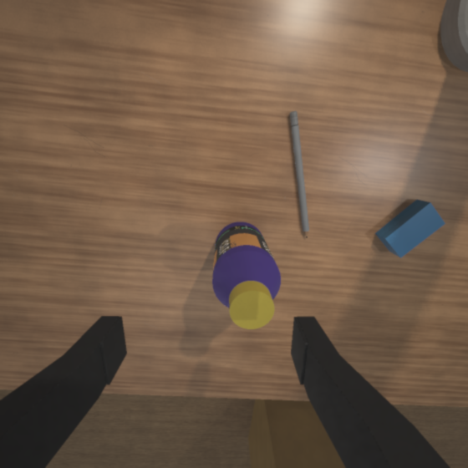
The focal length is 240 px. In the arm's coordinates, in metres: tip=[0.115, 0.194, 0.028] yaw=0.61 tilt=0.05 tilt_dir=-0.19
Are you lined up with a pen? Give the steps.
Pen: pixel (299, 171)
Where the gripper would land: (213, 276)
Error right in the image ≈ 0.086 m
Error up in the image ≈ 0.076 m
Image right, in the arm's axes = (cos(yaw), sin(yaw)) = (cos(0.61), sin(0.61)) = (0.820, 0.573)
Image up, in the arm's axes = (-sin(yaw), cos(yaw)) = (-0.573, 0.820)
Move = error right * image right + error up * image up = 0.086 * (0.820, 0.573) + 0.076 * (-0.573, 0.820) = (0.027, 0.112) m
New position = tip + move = (0.115, 0.194) + (0.027, 0.112) = (0.142, 0.306) m
Length of the move = sqrt(0.027^2 + 0.112^2) = 0.115 m
Lined up (within 0.02 m)? 0.115 >= 0.02, so no
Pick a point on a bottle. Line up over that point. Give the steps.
Bottle: pixel (245, 275)
Where the gripper would land: (213, 276)
Error right in the image ≈ 0.023 m
Error up in the image ≈ 0.011 m
Image right, in the arm's axes = (cos(yaw), sin(yaw)) = (cos(0.61), sin(0.61)) = (0.820, 0.573)
Image up, in the arm's axes = (-sin(yaw), cos(yaw)) = (-0.573, 0.820)
Move = error right * image right + error up * image up = 0.023 * (0.820, 0.573) + 0.011 * (-0.573, 0.820) = (0.013, 0.022) m
New position = tip + move = (0.115, 0.194) + (0.013, 0.022) = (0.128, 0.216) m
Length of the move = sqrt(0.013^2 + 0.022^2) = 0.026 m
Lined up already (within 0.02 m)? 0.026 >= 0.02, so no
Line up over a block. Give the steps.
Block: pixel (410, 227)
Where the gripper would land: (213, 276)
Error right in the image ≈ 0.207 m
Error up in the image ≈ 0.020 m
Image right, in the arm's axes = (cos(yaw), sin(yaw)) = (cos(0.61), sin(0.61)) = (0.820, 0.573)
Image up, in the arm's axes = (-sin(yaw), cos(yaw)) = (-0.573, 0.820)
Move = error right * image right + error up * image up = 0.207 * (0.820, 0.573) + 0.020 * (-0.573, 0.820) = (0.158, 0.135) m
New position = tip + move = (0.115, 0.194) + (0.158, 0.135) = (0.273, 0.329) m
Length of the move = sqrt(0.158^2 + 0.135^2) = 0.208 m
Lined up already (within 0.02 m)? 0.208 >= 0.02, so no
